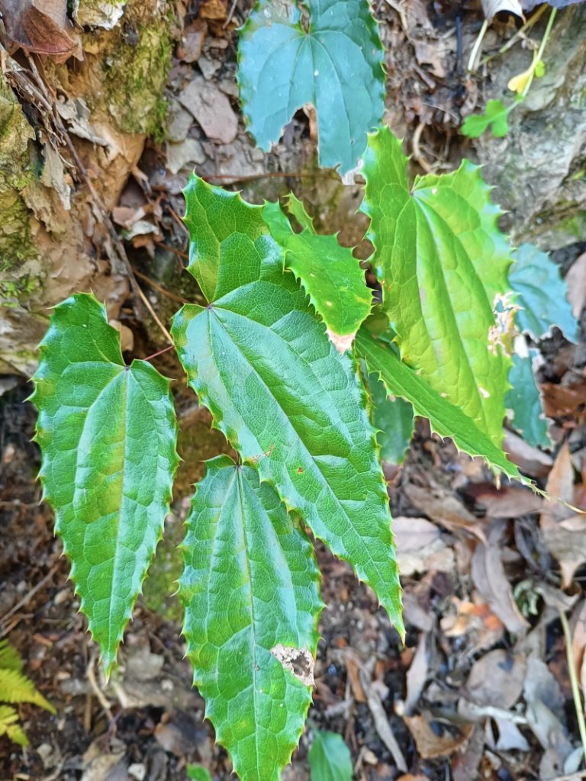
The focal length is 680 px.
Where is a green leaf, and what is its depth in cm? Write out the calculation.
Pixel: (282, 386)
Endpoints: (188, 186), (400, 629)
Size in pixels = √((400 − 188)² + (629 − 186)²) = 491 px
Actual size ≈ 11.7 cm
Depth = focal length × actual size / size in pixels = 680 × 11.7 / 491 = 16.2 cm
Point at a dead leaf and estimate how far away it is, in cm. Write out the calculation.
Pixel: (496, 582)
Endpoints: (491, 528), (513, 632)
Size in pixels = √((513 − 491)² + (632 − 528)²) = 106 px
Actual size ≈ 4.4 cm
Depth = focal length × actual size / size in pixels = 680 × 4.4 / 106 = 28.2 cm
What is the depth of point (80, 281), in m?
0.201
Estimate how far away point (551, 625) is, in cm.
27.5
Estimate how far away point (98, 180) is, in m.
0.196
